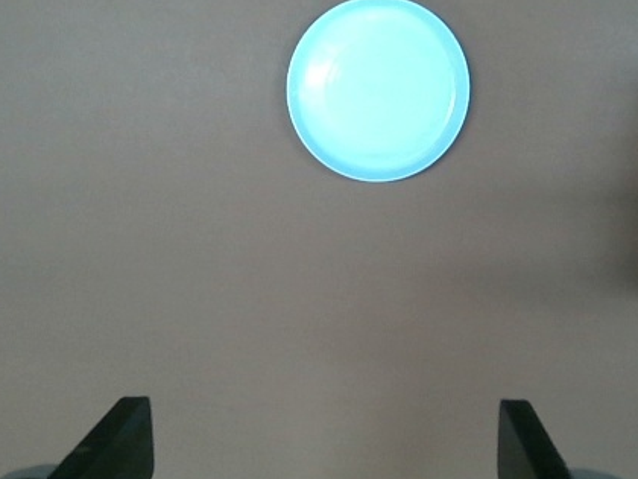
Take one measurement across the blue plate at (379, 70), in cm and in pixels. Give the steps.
Actual size ≈ 18.4 cm
Edges: (287, 88), (468, 88)
Apparent size = 468 − 287 = 181 px
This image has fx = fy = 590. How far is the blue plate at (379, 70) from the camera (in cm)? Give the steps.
Distance = focal length × actual size ÷ apparent size = 590 × 18.4 ÷ 181 = 60.0 cm
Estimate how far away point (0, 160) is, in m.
0.647
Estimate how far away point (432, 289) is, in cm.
64.4
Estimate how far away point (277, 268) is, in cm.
64.9
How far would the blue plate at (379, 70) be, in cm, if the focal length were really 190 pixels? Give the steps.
Distance = focal length × actual size ÷ apparent size = 190 × 18.4 ÷ 181 = 19.3 cm
